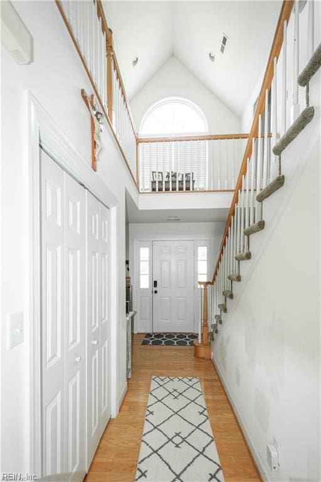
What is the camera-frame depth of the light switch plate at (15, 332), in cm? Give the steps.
Edge pixels: (16, 312), (15, 346)
Real size across the line of sight ~ 11.7 cm
Size in the image = sqrt((16 - 15)**2 + (346 - 312)**2) = 34 px
Focal length ~ 250 px
Depth = focal length * real size / size in the image = 250 * 11.7 / 34 = 86.0 cm
